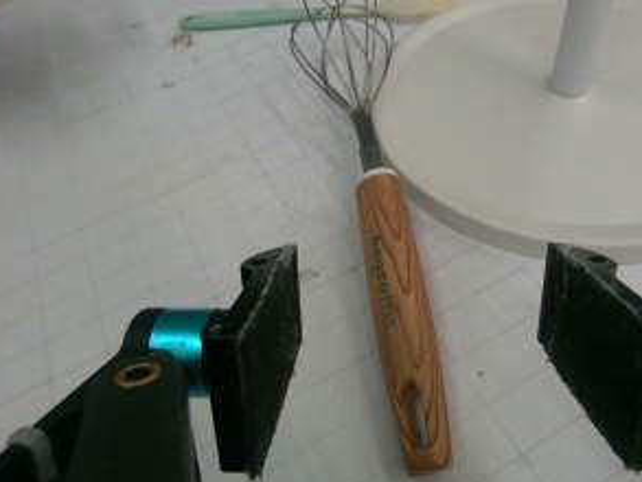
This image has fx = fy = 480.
the wooden handle at pixel column 406, row 334 span across = 2.1 centimeters
the mint-green utensil handle at pixel column 213, row 23 observed depth = 34.0 centimeters
3D dist the mint-green utensil handle at pixel column 213, row 23 to the wooden handle at pixel column 406, row 334 = 29.0 centimeters
distance camera to the whisk at pixel column 351, row 40 = 31.6 centimeters
